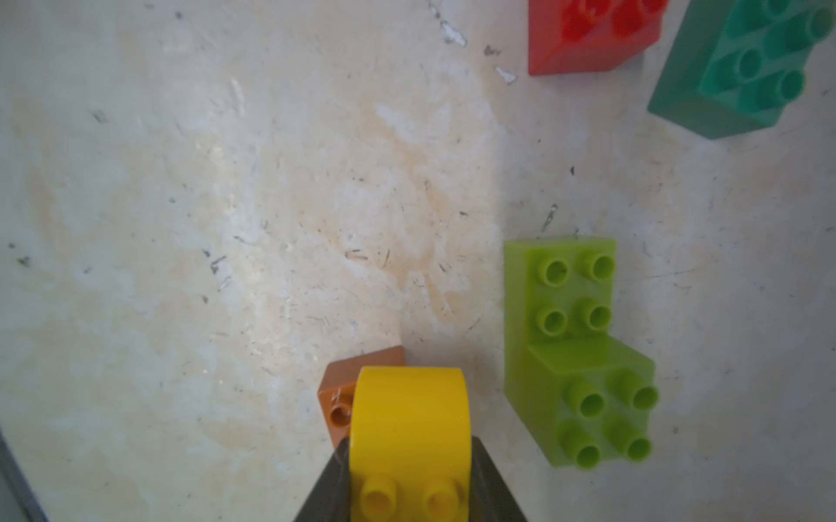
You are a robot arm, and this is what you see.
- sideways alignment to the yellow brick located at (410, 416): 0.001m to the left
- fingertips to the brown brick located at (340, 392): 0.029m
